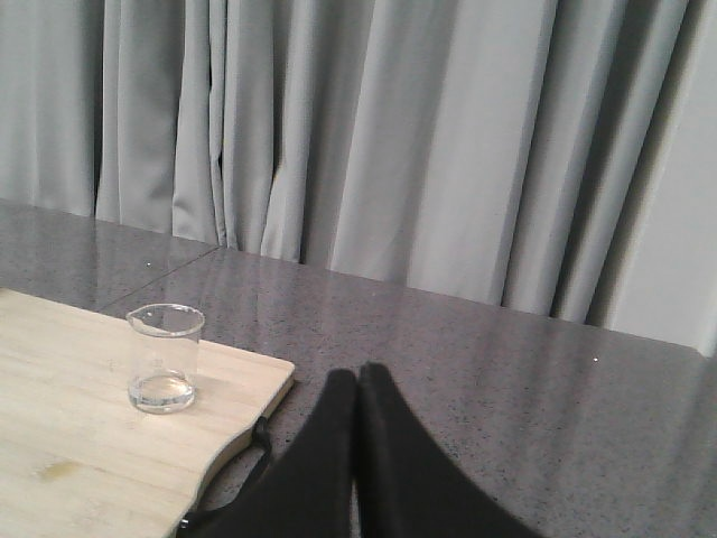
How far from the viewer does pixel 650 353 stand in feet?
2.25

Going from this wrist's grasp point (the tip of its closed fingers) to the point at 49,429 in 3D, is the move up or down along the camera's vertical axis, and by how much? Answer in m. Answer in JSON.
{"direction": "down", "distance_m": 0.073}

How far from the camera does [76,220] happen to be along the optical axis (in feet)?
2.70

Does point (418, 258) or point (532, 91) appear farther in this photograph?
point (418, 258)

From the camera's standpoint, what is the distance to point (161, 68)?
786 mm

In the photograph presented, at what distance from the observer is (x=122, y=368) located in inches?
16.45

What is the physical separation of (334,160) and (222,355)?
0.40m

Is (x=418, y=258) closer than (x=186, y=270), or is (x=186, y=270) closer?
(x=186, y=270)

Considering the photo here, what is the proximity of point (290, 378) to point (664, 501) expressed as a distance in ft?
0.95

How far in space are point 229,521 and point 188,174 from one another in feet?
2.58

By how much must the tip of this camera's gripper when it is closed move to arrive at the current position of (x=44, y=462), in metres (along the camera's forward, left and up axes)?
(0.191, 0.178, -0.082)

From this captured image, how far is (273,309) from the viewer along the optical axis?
24.53 inches

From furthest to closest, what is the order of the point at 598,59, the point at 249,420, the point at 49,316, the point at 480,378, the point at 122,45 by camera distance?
the point at 122,45, the point at 598,59, the point at 480,378, the point at 49,316, the point at 249,420

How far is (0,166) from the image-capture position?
86.6 centimetres

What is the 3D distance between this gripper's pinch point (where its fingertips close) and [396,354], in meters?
0.45

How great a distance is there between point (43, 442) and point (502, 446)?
318mm

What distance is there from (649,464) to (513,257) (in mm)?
358

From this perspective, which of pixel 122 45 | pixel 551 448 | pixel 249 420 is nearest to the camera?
pixel 249 420

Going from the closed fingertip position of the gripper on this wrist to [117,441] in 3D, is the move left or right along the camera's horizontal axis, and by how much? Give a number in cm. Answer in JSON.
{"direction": "left", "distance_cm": 15.0}

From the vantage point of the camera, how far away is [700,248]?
2.310 ft

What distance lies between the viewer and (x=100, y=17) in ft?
2.60

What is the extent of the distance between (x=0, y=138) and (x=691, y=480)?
39.07 inches

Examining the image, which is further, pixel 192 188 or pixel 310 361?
pixel 192 188

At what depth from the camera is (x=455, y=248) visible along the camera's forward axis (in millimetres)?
765

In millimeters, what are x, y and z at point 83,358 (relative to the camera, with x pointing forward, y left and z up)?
(423, 214, -77)

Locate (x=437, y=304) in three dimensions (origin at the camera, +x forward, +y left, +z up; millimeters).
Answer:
(728, -99, -63)

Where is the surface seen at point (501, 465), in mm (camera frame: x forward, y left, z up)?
(407, -102, -154)
